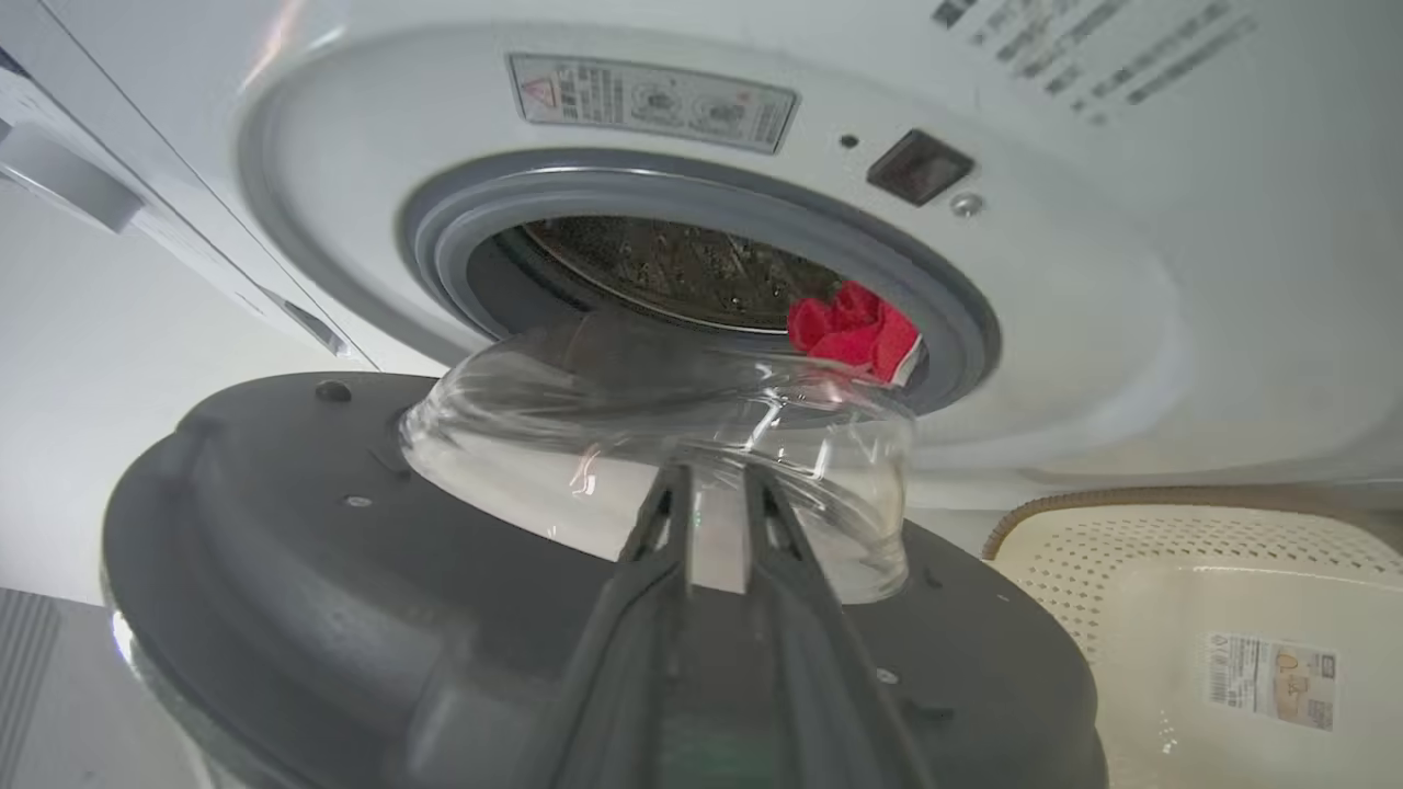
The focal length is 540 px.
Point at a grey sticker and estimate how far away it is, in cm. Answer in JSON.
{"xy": [577, 91], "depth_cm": 15.4}
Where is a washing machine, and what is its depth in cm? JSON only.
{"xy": [1093, 173], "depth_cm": 12.1}
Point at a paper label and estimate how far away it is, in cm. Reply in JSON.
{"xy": [1274, 677], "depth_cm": 38.1}
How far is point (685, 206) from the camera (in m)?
0.194
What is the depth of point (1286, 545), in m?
0.365
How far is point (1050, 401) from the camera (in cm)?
30.9
